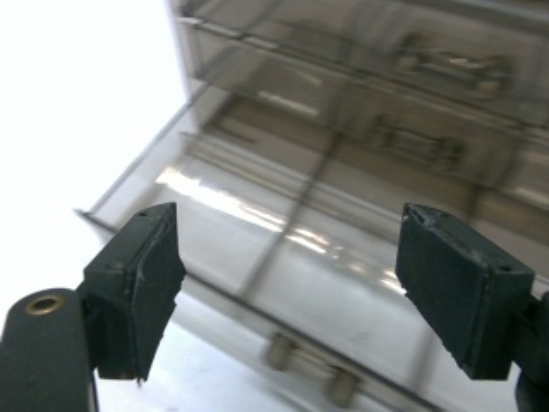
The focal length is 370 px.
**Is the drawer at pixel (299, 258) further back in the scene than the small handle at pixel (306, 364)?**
yes

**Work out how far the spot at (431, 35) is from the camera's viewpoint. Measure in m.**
about 0.117 m

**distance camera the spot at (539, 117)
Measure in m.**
about 0.121 m

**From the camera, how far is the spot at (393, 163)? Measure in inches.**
about 8.1 in

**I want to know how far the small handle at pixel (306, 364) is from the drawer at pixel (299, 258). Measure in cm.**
about 5.0 cm

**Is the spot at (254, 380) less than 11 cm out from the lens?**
no

